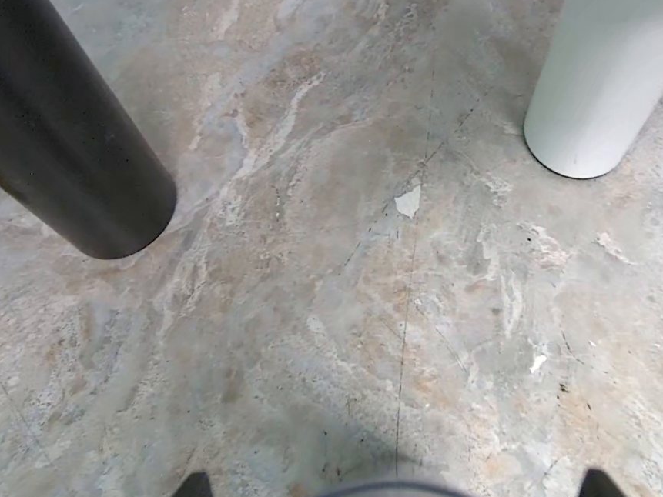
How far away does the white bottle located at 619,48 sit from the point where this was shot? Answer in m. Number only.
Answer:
0.22
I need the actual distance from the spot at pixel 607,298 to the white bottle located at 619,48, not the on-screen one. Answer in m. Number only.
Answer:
0.13
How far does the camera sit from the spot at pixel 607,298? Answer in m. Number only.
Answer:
0.28
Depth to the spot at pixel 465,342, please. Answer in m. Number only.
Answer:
0.28
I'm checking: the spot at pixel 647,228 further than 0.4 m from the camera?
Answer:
no
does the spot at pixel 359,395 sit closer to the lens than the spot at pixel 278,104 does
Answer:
yes
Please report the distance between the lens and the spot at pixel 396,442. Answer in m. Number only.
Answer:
0.27
